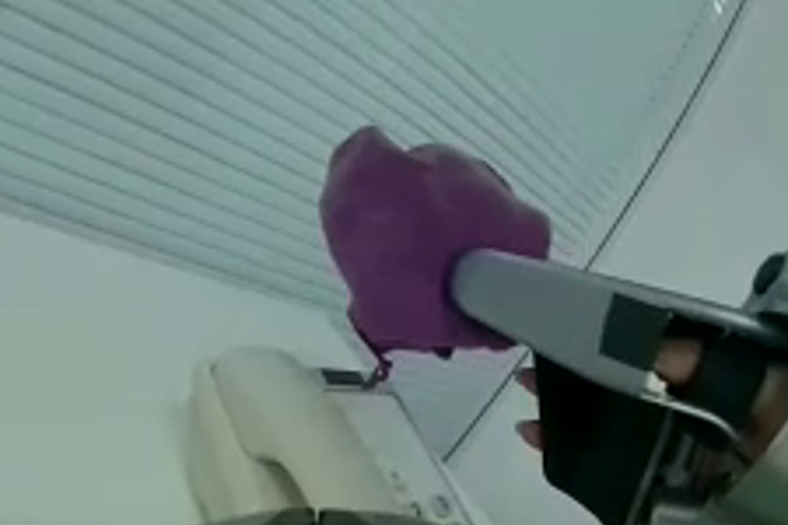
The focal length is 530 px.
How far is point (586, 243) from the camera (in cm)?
87.7
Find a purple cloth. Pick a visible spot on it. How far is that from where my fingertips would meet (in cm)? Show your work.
Where the fingertips would meet: at (361, 492), depth ≈ 11.0 cm
Purple cloth: at (401, 215), depth ≈ 19.3 cm
Forward = object depth - fingertip depth = 19.3 - 11.0 = 8.3 cm
Right of the fingertips ≈ 2.0 cm
Down from the fingertips ≈ -6.6 cm
Total distance = sqrt(forward^2 + right^2 + down^2) = sqrt(8.3^2 + 2.0^2 + (-6.6)^2) = 10.8 cm
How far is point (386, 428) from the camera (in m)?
0.328
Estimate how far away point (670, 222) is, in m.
0.823
